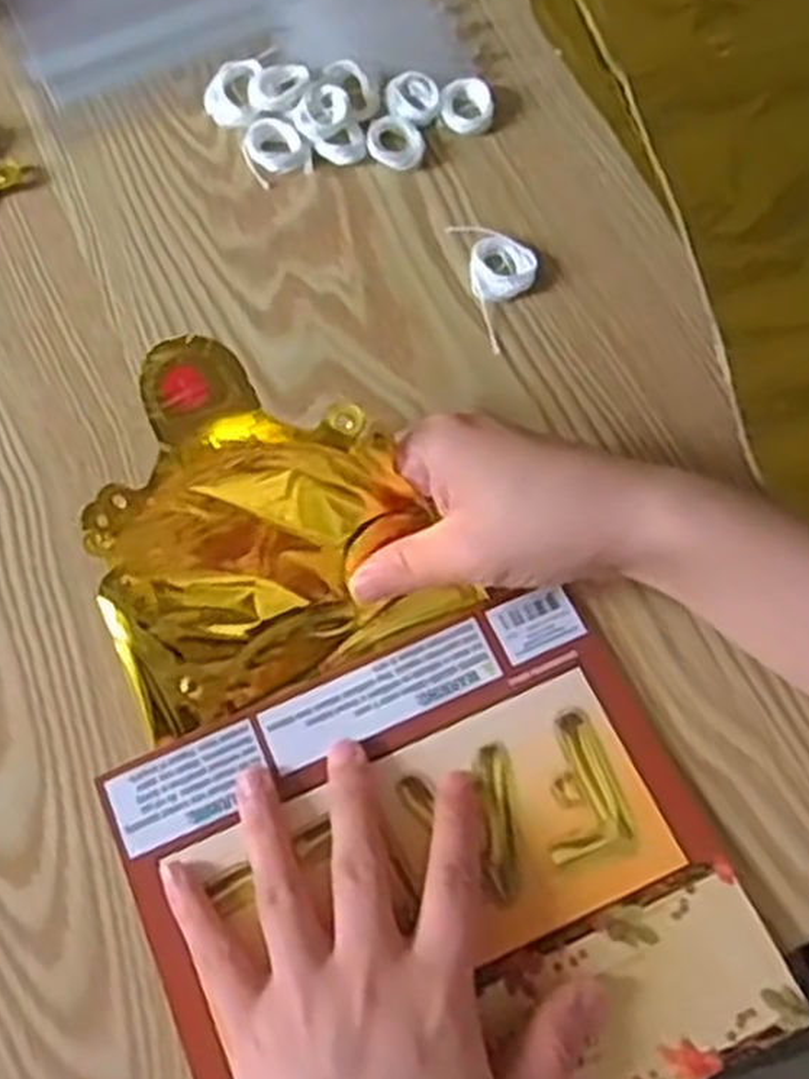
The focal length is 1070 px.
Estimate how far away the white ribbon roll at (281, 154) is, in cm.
49.2
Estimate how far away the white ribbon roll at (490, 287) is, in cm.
46.3
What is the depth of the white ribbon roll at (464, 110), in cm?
49.8
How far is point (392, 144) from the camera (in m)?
0.489
